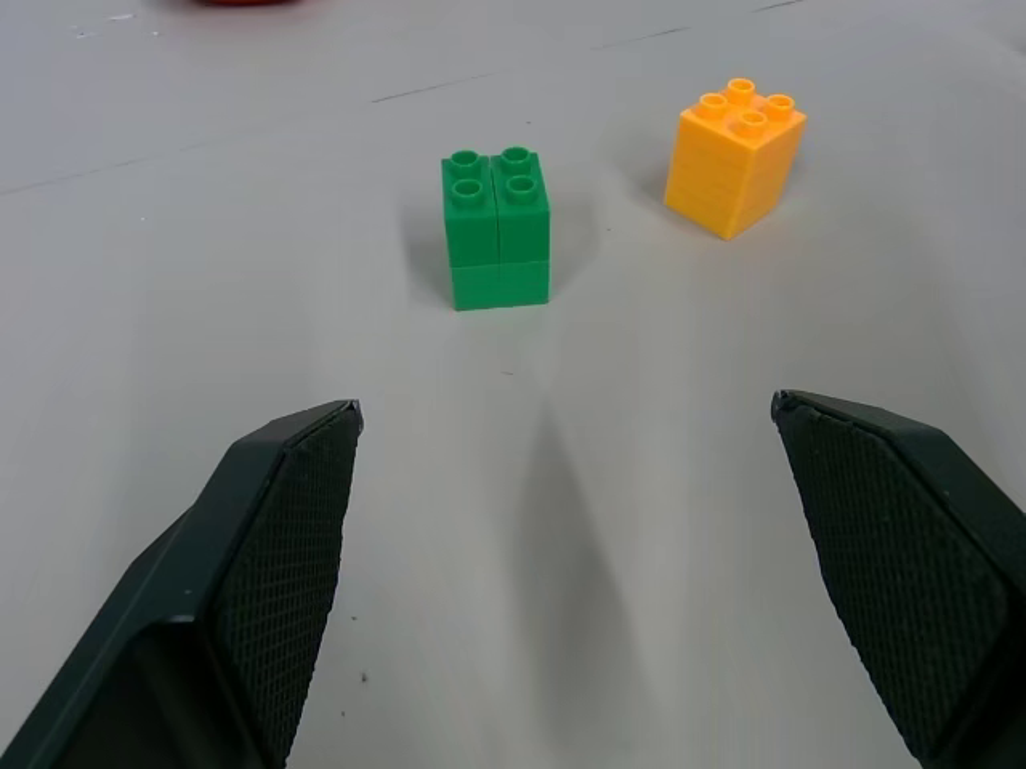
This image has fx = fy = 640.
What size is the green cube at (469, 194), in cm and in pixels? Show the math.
True size ≈ 3.6 cm
Opposite edges: (467, 151), (473, 264)
Size in the image = √((473 - 467)² + (264 - 151)²) = 113 px
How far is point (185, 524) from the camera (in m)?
0.063
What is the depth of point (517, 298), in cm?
20.4
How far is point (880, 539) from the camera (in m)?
0.073
